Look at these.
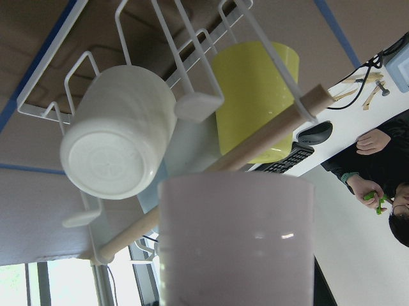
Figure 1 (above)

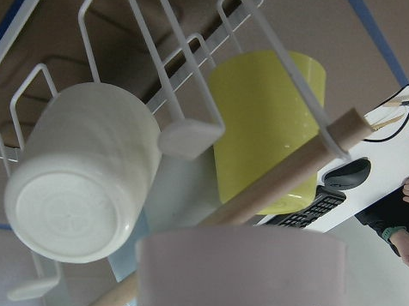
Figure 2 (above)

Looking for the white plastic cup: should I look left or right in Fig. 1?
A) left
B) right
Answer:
A) left
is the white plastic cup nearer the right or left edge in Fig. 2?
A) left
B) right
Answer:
A) left
